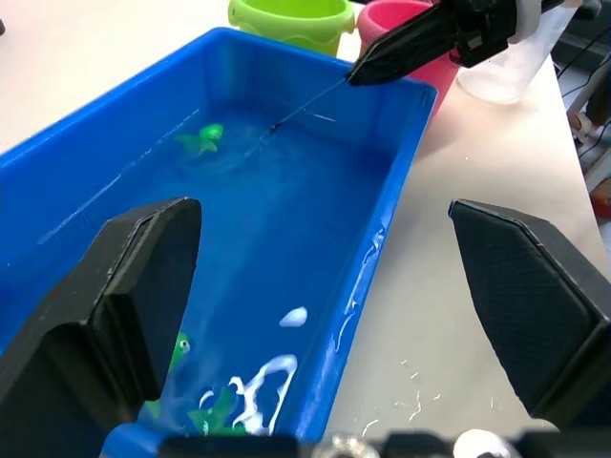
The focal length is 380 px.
### hey which is further back, point <423, 395> or point <215, 268>
point <215, 268>

### Quick one: depth of point <561, 250>?
6.6 cm

### Which of point <249, 141> and point <208, 369> is at the front, depth-wise?
point <208, 369>

### Length of the straight line joining point <423, 395> and point <215, 268>?
14.0 cm

### From this vantage point, how far off is point <586, 204>?
33.8 cm

### In this photo, does point <266, 141> lie less than 14 cm from the point the shot was taken from?
no

